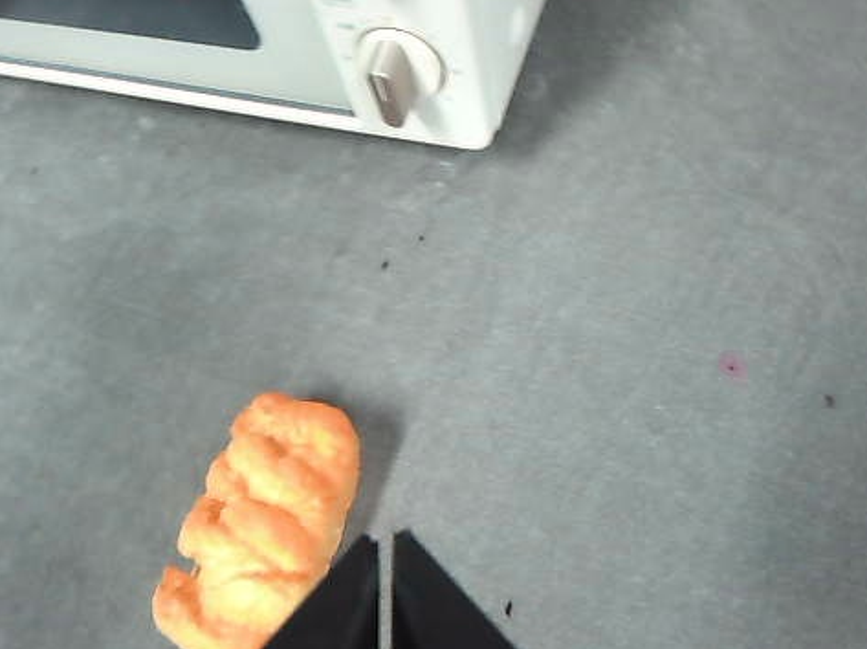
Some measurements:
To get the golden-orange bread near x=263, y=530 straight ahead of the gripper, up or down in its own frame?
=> It's down.
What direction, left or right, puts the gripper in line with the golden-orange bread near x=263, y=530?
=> Going by the photo, left.
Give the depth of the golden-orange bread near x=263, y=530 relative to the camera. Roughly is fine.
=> Roughly 312mm.
